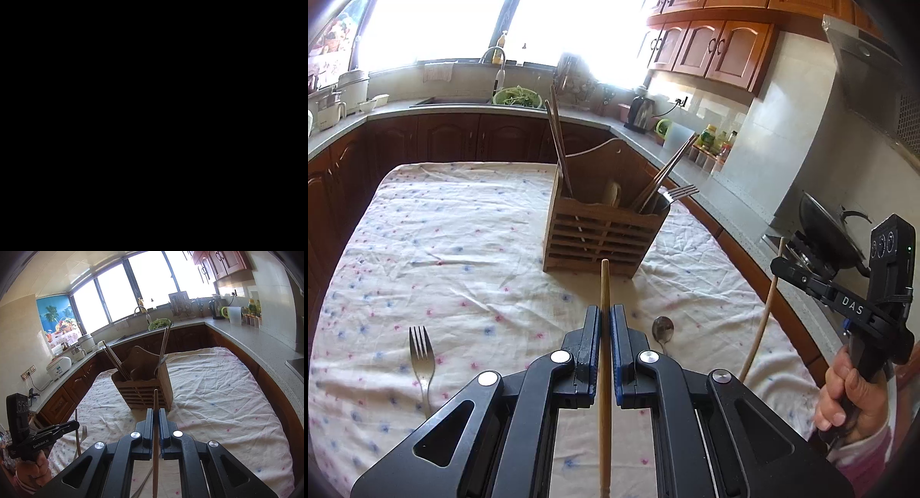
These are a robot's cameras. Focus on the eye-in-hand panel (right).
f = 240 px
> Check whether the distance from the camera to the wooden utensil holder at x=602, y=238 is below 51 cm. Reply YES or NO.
YES
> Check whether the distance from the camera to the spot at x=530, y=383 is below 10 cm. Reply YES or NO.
YES
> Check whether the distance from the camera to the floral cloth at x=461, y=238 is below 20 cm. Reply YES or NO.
NO
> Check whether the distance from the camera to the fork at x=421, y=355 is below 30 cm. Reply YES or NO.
YES
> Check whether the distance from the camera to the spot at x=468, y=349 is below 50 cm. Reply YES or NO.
YES
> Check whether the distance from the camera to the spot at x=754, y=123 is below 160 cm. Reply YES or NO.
YES
